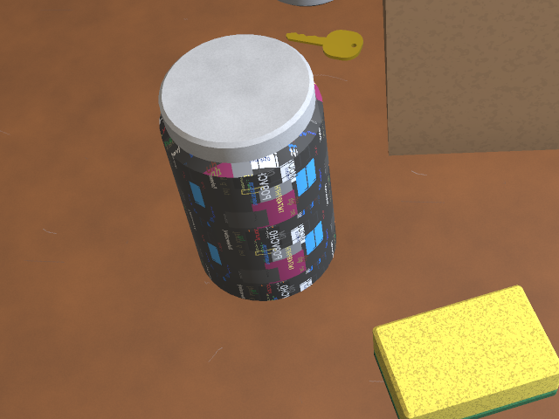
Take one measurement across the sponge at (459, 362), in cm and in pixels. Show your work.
True size ≈ 8.9 cm
Edges: (385, 384), (547, 337)
Apparent size = √((547 − 385)² + (384 − 337)²) = 169 px
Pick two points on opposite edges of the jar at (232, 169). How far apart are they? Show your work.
True size ≈ 8.2 cm
Edges: (174, 175), (328, 160)
Apparent size = √((328 − 174)² + (175 − 160)²) = 155 px
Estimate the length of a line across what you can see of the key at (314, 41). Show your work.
True size ≈ 5.7 cm
Edges: (286, 38), (361, 47)
Apparent size = √((361 − 286)² + (47 − 38)²) = 76 px
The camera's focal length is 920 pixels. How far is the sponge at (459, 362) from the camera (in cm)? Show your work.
Depth = focal length × true size ÷ apparent size = 920 × 8.9 ÷ 169 = 48.4 cm
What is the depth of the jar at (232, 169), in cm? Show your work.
Depth = focal length × true size ÷ apparent size = 920 × 8.2 ÷ 155 = 48.7 cm
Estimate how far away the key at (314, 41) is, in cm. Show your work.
Depth = focal length × true size ÷ apparent size = 920 × 5.7 ÷ 76 = 69.0 cm
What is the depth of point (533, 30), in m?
0.517
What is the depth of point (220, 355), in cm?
53.3
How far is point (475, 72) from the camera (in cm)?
54.5
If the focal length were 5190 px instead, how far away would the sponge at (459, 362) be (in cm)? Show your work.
Depth = focal length × true size ÷ apparent size = 5190 × 8.9 ÷ 169 = 273.3 cm
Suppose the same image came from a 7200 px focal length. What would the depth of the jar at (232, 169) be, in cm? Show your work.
Depth = focal length × true size ÷ apparent size = 7200 × 8.2 ÷ 155 = 380.9 cm
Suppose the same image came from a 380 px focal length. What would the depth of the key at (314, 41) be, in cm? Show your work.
Depth = focal length × true size ÷ apparent size = 380 × 5.7 ÷ 76 = 28.5 cm
